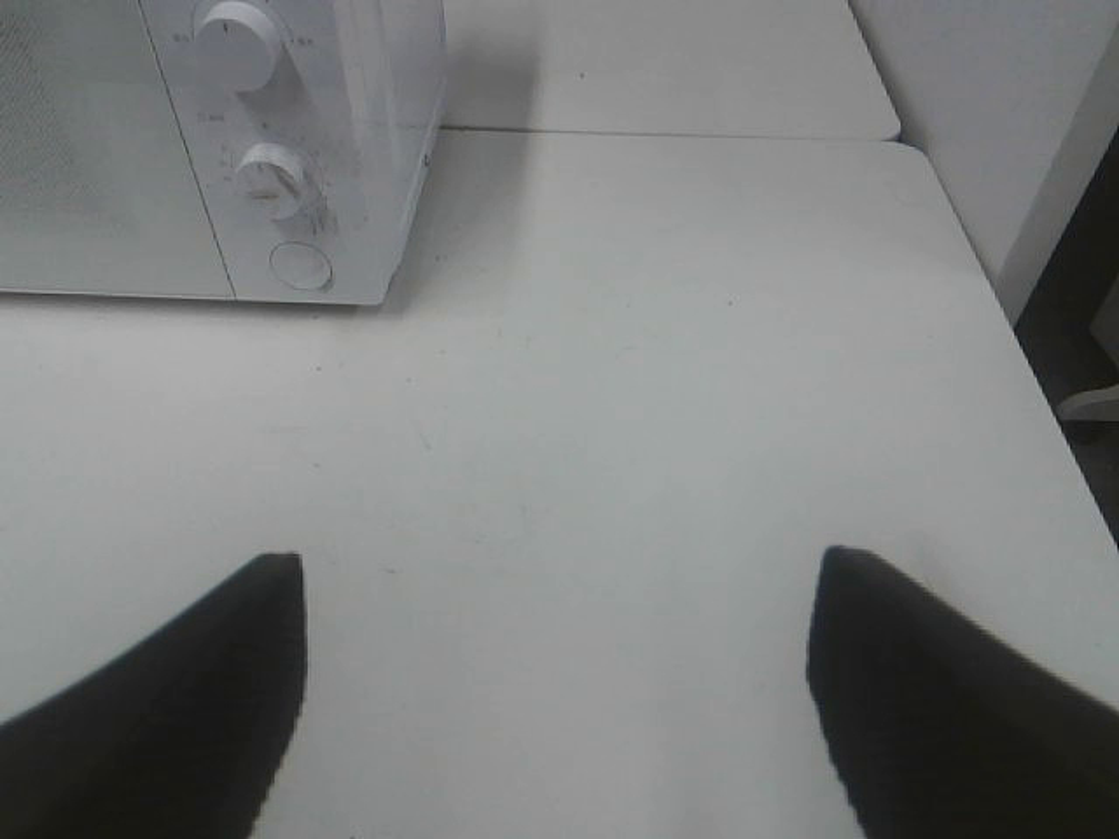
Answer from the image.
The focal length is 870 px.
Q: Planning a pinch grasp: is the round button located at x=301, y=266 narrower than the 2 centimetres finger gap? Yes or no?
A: No.
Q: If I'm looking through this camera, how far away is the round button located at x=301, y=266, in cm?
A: ~52.3 centimetres.
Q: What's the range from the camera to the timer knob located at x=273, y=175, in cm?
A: ~45.9 centimetres.
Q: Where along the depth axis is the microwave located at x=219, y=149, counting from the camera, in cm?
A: ~46.8 centimetres.
